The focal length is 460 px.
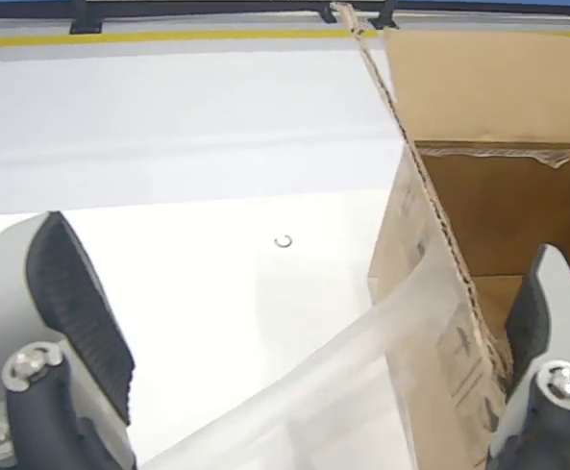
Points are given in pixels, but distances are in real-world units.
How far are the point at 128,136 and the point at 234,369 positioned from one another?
138.5cm

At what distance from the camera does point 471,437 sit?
0.241 metres

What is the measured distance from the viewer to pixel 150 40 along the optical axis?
6.833ft

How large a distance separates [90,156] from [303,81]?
91.4 cm

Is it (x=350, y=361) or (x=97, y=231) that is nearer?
(x=350, y=361)

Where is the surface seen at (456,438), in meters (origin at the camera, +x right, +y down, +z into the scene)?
(0.099, 0.118, 0.261)

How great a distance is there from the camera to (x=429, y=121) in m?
0.336

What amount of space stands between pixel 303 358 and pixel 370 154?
131.4 centimetres

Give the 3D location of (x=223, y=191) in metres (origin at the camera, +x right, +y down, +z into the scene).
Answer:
(-0.189, -0.136, 1.434)

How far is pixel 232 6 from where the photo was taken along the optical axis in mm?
2190

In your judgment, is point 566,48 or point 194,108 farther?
point 194,108

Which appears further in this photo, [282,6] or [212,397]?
[282,6]

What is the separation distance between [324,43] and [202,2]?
615mm

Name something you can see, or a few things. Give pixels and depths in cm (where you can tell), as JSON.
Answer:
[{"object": "table", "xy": [176, 238], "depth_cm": 47.0}, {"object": "clear plastic film", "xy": [293, 410]}]

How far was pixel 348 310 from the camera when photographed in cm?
42.3

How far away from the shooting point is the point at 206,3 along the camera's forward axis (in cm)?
216.1

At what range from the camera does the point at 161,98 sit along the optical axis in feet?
5.790

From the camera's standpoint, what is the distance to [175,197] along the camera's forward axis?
1403 millimetres
